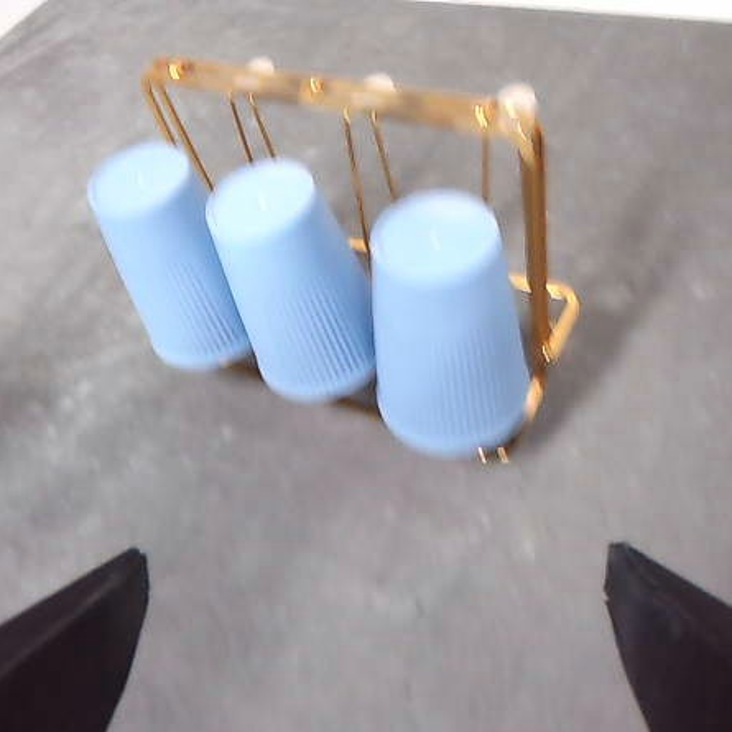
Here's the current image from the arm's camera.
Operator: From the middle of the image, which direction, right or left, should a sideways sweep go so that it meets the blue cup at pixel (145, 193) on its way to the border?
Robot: Left.
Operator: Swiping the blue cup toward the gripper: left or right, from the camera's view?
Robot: Right.
